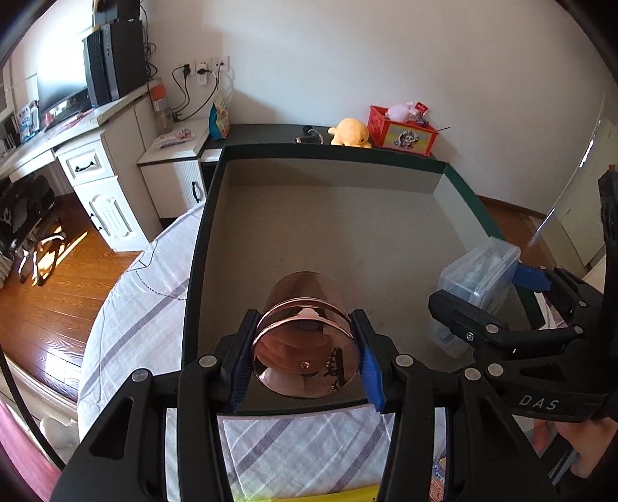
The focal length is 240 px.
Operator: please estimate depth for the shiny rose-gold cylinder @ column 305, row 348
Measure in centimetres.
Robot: About 9.0 cm.
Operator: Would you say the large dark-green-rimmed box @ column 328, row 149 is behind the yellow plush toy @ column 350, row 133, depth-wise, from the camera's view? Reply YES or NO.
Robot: NO.
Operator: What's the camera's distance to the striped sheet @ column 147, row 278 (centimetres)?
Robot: About 18.2 cm.
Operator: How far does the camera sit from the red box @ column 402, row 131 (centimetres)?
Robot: About 98.4 cm.
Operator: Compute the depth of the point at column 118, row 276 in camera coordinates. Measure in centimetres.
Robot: About 93.0 cm.
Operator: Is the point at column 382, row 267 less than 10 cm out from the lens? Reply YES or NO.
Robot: NO.
